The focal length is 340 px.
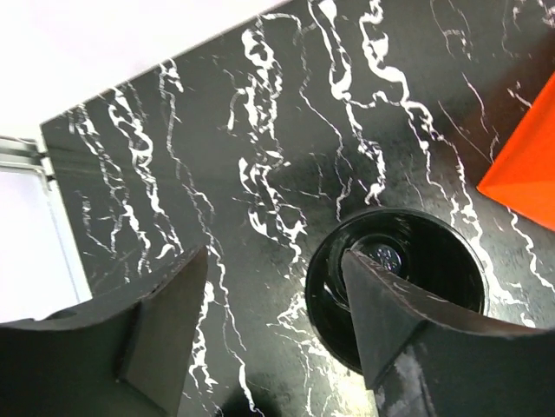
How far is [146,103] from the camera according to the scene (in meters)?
0.36

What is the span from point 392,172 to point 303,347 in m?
0.19

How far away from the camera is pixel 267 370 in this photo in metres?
0.34

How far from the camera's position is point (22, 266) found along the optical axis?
37.8 centimetres

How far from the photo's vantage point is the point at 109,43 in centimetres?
29.8

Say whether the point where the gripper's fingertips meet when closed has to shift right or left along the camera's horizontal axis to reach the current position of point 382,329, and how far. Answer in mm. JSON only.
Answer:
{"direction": "right", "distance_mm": 30}

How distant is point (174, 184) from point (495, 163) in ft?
0.99

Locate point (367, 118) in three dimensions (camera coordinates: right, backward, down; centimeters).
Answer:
(8.1, -30.9, -8.5)

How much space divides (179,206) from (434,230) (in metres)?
0.26

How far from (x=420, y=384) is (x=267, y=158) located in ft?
0.92

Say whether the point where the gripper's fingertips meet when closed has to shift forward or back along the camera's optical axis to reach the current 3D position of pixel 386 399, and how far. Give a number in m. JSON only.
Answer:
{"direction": "back", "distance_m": 0.061}

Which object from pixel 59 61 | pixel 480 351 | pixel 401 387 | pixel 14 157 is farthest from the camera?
pixel 14 157

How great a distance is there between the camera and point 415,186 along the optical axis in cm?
30.2

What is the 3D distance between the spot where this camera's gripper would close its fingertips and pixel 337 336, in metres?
0.07

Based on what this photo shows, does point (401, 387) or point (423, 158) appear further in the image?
point (423, 158)

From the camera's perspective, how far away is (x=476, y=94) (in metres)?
0.29

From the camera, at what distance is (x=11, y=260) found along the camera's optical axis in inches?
14.52

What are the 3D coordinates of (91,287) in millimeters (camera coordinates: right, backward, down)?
(-213, -382, 86)

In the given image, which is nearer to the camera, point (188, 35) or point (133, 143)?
point (188, 35)

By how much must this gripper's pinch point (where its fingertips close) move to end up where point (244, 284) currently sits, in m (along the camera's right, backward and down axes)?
(-0.032, -0.192, 0.054)

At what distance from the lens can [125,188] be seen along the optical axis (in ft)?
1.21

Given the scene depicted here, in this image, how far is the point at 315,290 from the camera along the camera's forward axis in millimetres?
188

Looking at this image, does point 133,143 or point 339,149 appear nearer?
point 339,149

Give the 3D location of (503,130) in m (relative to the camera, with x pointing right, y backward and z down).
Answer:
(0.191, -0.285, -0.069)

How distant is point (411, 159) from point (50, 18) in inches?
12.18

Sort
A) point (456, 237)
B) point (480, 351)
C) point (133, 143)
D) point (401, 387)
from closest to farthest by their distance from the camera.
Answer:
point (480, 351)
point (401, 387)
point (456, 237)
point (133, 143)

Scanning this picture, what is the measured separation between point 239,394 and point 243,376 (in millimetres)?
20
